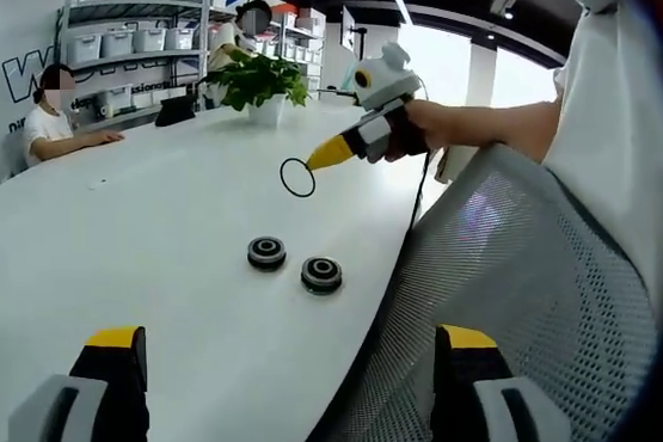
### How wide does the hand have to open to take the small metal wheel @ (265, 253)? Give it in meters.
0.042 meters

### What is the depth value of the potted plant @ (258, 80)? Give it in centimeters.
81.7 centimeters

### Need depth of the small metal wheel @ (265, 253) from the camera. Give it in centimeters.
27.3 centimeters

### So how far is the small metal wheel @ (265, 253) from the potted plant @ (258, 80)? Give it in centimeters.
77.0 centimeters

